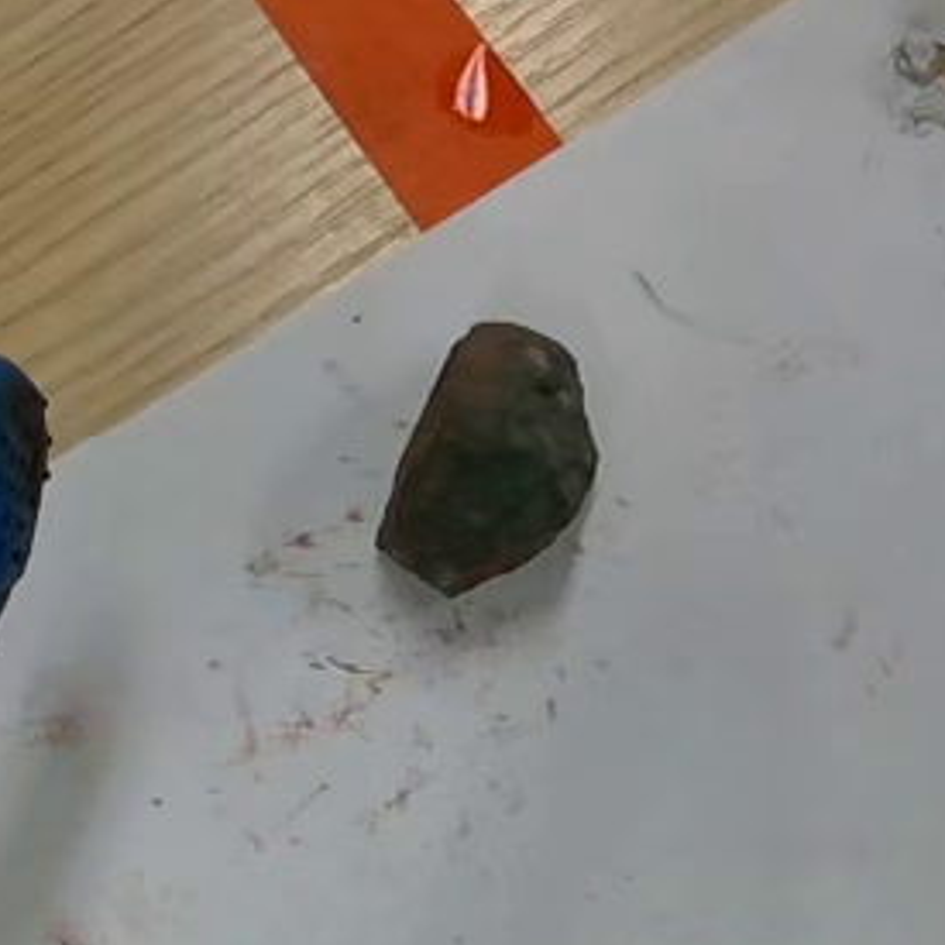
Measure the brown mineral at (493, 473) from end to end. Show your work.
True size ≈ 2.8 cm
Endpoints: (436, 588), (558, 345)
Apparent size = √((558 - 436)² + (588 - 345)²) = 272 px
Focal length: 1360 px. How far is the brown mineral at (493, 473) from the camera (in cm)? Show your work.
Distance = focal length × true size / apparent size = 1360 × 2.8 / 272 = 14.0 cm
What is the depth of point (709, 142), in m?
0.157
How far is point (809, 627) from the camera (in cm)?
14.3
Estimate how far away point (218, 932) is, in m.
0.137
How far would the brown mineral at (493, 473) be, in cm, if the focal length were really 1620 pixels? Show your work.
Distance = focal length × true size / apparent size = 1620 × 2.8 / 272 = 16.7 cm
